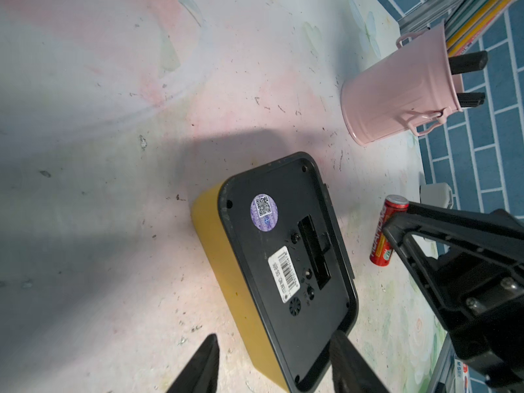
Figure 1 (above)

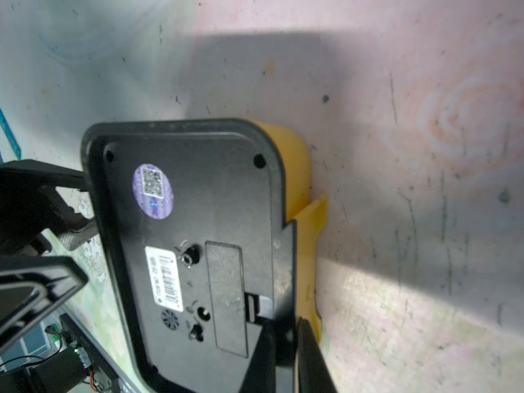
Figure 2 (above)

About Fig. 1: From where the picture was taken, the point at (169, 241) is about 138mm away.
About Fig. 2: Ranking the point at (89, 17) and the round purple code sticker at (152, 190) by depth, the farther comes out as the point at (89, 17).
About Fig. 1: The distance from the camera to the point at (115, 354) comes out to 114mm.
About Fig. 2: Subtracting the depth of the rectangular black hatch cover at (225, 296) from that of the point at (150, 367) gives 45mm.
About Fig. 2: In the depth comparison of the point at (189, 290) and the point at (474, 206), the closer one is the point at (474, 206).
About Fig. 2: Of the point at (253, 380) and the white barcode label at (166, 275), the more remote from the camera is the white barcode label at (166, 275).
